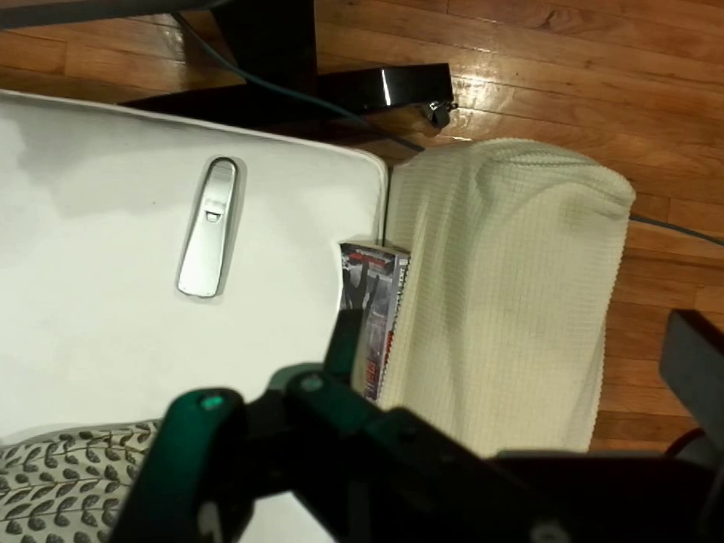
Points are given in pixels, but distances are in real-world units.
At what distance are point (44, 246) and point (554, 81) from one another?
108.8 centimetres

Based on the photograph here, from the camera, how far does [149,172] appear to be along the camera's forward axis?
2.251ft

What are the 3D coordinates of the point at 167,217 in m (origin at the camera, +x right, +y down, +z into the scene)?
(-0.233, -0.065, 0.692)

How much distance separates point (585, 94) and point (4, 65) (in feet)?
4.066

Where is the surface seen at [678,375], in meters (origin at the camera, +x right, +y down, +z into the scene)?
(0.087, 0.029, 0.145)

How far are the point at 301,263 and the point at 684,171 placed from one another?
1071 millimetres

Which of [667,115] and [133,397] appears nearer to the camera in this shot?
[133,397]

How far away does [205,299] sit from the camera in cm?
70.3

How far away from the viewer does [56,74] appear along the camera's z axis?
1.173 meters

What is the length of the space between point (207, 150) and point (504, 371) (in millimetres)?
436

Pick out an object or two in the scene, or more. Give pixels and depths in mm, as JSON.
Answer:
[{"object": "white seat", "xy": [71, 302], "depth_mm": 692}]

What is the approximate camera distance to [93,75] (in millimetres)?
1178

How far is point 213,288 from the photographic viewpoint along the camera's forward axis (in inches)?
27.40

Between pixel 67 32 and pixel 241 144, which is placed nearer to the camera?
pixel 241 144

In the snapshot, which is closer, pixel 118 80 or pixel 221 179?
pixel 221 179

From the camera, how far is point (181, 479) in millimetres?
90

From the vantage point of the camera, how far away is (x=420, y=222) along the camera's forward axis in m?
0.633

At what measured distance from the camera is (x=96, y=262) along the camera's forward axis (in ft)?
2.265
